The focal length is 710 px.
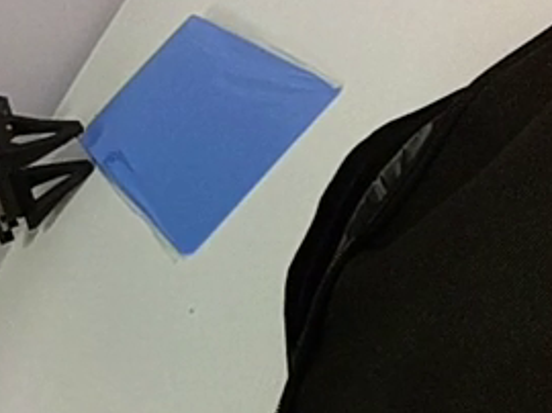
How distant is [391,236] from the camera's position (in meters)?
0.262

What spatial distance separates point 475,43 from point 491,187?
0.797 feet

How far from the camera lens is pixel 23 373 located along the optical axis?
0.524 metres

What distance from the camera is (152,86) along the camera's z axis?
630 millimetres

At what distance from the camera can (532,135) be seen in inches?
8.99

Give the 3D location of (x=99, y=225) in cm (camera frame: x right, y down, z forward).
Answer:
(-14.7, 1.5, 57.3)

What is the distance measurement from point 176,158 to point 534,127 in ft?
1.198

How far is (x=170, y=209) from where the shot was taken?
52.4 cm

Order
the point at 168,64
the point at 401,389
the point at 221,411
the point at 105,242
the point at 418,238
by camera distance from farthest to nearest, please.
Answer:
1. the point at 168,64
2. the point at 105,242
3. the point at 221,411
4. the point at 418,238
5. the point at 401,389

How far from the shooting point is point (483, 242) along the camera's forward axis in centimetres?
22.1

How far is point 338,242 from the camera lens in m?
0.297

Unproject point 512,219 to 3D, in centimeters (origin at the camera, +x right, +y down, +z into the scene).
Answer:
(7.6, 0.3, 21.8)

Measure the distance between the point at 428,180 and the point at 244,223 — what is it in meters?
0.213

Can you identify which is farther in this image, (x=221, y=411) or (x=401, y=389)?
(x=221, y=411)

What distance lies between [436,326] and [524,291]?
1.21 inches

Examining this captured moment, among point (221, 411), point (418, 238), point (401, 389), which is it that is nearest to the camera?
point (401, 389)

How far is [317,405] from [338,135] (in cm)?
26.4

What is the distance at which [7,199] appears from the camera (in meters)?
0.571

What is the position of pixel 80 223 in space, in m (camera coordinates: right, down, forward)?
(-0.168, 0.014, 0.592)

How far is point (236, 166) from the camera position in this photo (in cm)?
50.7

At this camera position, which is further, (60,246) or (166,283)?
(60,246)

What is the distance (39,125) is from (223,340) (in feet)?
0.944
